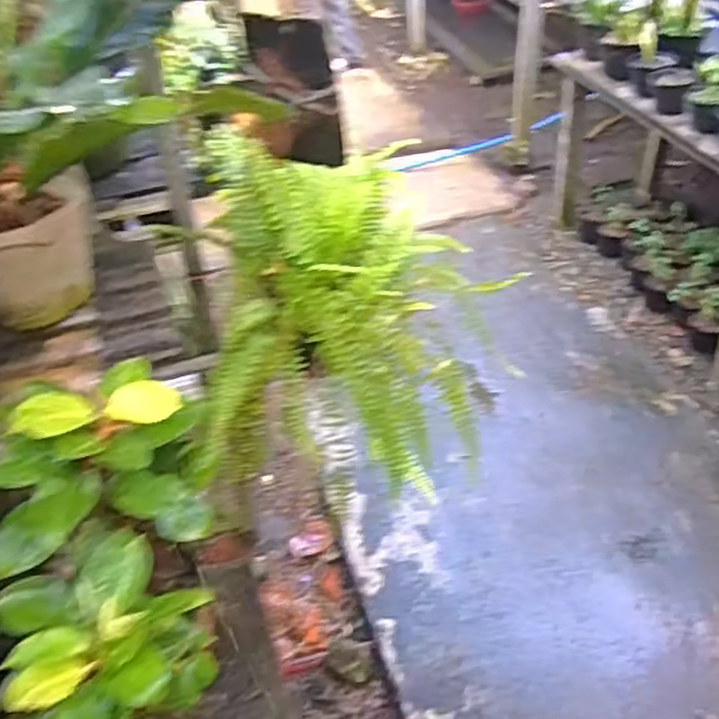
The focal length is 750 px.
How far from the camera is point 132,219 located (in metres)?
1.396

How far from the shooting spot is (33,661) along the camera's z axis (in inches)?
28.90

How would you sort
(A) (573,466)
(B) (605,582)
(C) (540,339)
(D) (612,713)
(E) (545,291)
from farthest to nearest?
(E) (545,291) → (C) (540,339) → (A) (573,466) → (B) (605,582) → (D) (612,713)

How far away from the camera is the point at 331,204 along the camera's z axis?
1.098m

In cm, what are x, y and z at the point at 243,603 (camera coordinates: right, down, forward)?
(-16.1, 33.8, 103.8)

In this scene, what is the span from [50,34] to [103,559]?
0.615 metres

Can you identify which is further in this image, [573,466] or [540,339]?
[540,339]

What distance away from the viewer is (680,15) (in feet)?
7.894

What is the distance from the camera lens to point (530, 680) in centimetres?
154.9

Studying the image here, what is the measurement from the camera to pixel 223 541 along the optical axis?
181.1 centimetres

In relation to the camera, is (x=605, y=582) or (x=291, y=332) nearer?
(x=291, y=332)

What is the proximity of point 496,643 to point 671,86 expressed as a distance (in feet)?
5.456

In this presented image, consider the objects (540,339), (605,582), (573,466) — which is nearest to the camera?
(605,582)

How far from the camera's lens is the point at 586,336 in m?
2.468

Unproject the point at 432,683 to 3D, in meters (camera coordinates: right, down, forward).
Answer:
(0.152, 0.674, 1.558)

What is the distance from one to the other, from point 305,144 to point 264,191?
87 mm

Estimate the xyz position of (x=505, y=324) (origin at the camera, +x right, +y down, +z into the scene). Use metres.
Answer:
(0.500, -0.120, 2.565)

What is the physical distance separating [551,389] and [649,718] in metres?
0.957

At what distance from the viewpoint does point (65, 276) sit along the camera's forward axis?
1.027 m

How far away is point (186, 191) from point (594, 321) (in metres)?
1.655

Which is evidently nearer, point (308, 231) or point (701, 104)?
point (308, 231)

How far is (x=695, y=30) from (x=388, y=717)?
2.283 m

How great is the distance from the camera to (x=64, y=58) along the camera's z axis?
93.2 cm
